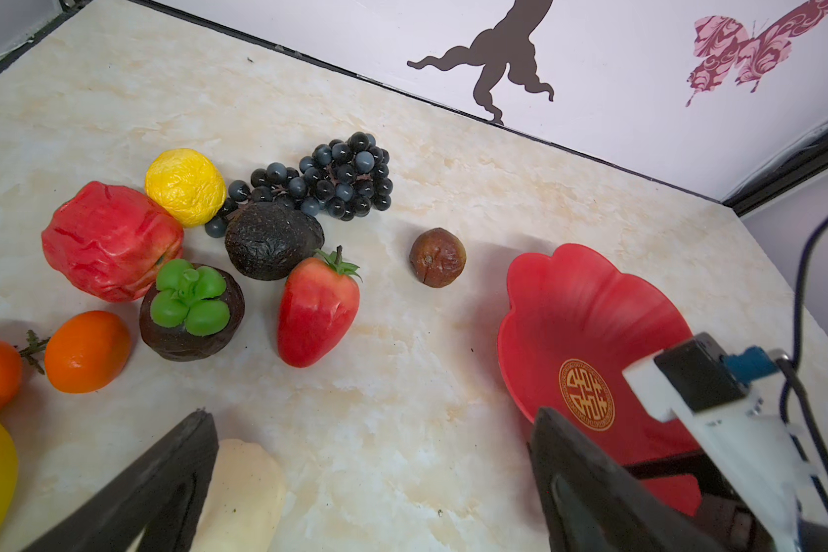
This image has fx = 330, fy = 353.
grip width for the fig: 4.9 cm
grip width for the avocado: 6.5 cm
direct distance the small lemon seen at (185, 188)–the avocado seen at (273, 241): 7.5 cm
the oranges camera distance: 18.6 cm
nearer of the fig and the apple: the apple
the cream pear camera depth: 16.2 cm
